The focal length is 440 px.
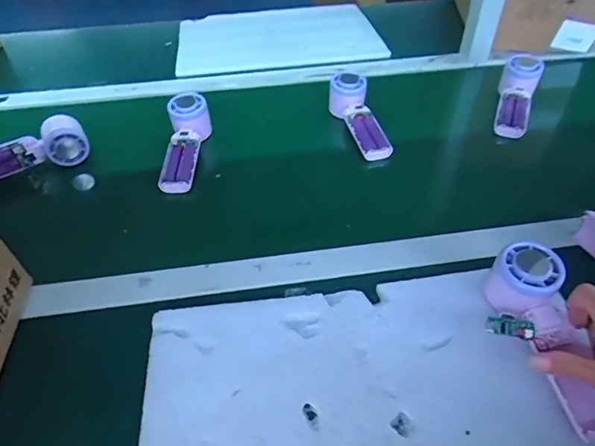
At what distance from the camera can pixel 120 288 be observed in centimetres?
46.5

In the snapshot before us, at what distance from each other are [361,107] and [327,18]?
42.4 centimetres

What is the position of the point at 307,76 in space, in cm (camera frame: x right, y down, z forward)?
(1.9, -27.1, 81.1)

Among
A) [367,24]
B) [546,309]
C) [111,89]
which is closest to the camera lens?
[546,309]

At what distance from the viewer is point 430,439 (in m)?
0.350

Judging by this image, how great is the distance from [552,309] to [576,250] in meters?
0.145

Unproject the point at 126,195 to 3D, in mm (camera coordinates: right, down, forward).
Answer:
(-277, -45, 709)

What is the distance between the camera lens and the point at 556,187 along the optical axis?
3.067 ft

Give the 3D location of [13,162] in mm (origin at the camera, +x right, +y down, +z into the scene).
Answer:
(-390, -82, 601)

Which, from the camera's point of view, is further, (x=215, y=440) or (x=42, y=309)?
(x=42, y=309)

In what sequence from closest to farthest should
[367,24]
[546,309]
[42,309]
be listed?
[546,309], [42,309], [367,24]

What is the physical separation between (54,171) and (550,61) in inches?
36.40

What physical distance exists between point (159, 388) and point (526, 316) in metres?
0.331

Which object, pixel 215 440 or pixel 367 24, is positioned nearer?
pixel 215 440

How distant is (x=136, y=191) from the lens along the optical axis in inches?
28.01

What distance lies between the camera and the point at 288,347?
406 millimetres

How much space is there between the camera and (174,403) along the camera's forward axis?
36.9cm

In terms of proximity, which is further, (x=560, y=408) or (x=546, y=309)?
(x=546, y=309)

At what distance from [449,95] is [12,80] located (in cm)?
89.6

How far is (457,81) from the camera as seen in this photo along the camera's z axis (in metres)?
0.818

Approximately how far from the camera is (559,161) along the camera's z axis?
83.8 cm

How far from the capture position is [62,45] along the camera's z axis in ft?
3.058

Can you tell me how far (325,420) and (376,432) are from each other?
0.137 ft
